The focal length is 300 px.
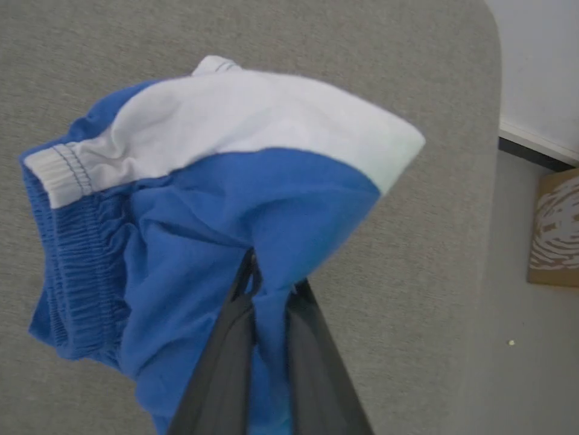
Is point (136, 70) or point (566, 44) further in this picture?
point (566, 44)

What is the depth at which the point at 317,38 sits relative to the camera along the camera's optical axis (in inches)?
8.04

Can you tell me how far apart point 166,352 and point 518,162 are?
32.97 inches

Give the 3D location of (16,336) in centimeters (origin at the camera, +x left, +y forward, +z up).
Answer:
(15.0, 14.9, -6.5)

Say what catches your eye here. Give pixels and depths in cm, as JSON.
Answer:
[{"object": "garment", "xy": [187, 205], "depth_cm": 11.2}]

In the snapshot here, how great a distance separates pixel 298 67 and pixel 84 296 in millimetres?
180

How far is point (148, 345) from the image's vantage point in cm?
10.0

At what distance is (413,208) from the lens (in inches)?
8.27

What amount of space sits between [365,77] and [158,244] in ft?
0.595

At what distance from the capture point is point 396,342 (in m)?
0.199

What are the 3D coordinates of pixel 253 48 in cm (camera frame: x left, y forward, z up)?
(2.4, 19.0, 11.0)

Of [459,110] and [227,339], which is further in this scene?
[459,110]

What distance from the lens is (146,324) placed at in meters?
0.100

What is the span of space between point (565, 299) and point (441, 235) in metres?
0.683

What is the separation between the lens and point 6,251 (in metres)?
0.147

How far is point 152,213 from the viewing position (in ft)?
0.383

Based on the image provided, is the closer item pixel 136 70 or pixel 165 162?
pixel 165 162

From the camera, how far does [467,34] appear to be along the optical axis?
0.815ft
